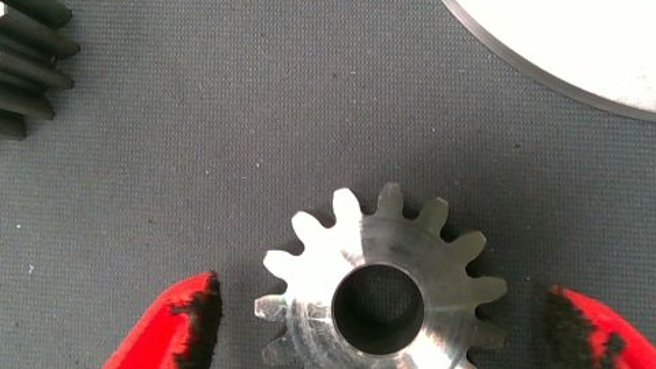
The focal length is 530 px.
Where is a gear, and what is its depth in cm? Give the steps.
Position in the image: (382, 366)
Endpoints: (284, 293), (501, 330)
Span in the image = √((501 - 284)² + (330 - 293)²) = 220 px
Real span ≈ 3.7 cm
Depth = focal length × real span / span in the image = 530 × 3.7 / 220 = 8.9 cm
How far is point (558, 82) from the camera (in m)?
0.106
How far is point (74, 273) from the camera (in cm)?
11.5
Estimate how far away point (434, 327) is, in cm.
8.5
